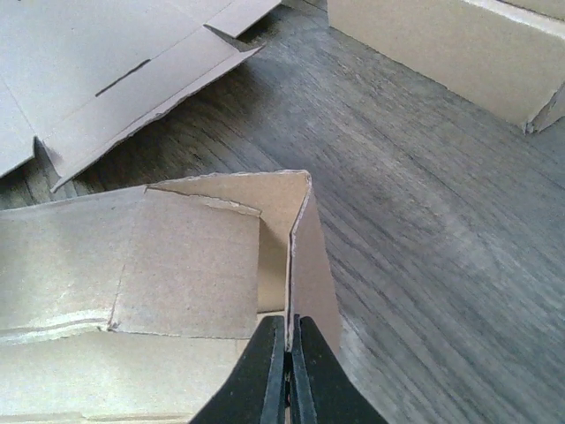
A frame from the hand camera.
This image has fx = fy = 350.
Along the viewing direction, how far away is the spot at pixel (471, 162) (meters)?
Roughly 0.209 m from the viewpoint.
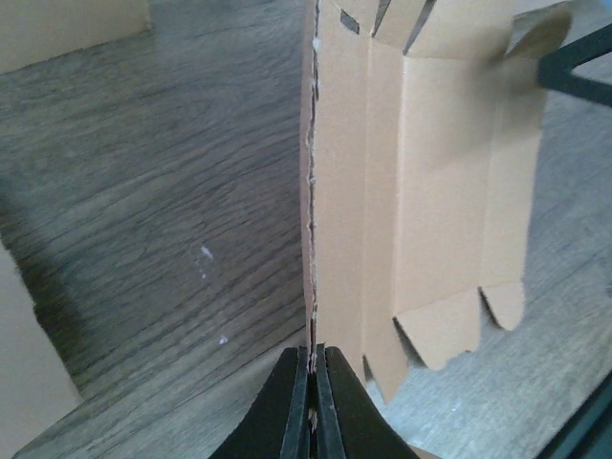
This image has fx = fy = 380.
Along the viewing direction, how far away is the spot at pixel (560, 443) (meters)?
Roughly 0.286 m from the viewpoint.
